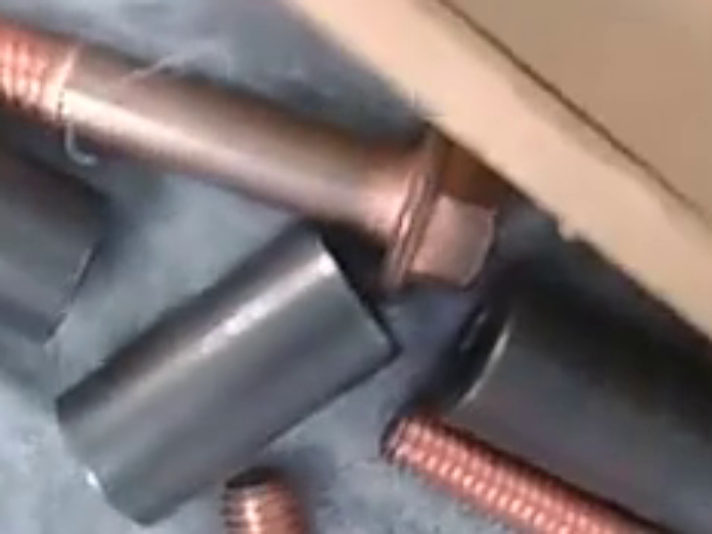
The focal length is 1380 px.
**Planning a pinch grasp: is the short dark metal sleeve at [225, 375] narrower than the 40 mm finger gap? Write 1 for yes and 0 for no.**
1

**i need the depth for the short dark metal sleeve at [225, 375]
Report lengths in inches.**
5.6

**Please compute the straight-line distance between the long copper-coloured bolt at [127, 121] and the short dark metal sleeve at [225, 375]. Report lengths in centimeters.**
2.8

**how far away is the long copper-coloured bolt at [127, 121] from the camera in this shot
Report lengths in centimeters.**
14.0

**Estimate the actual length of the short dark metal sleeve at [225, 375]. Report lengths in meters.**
0.034

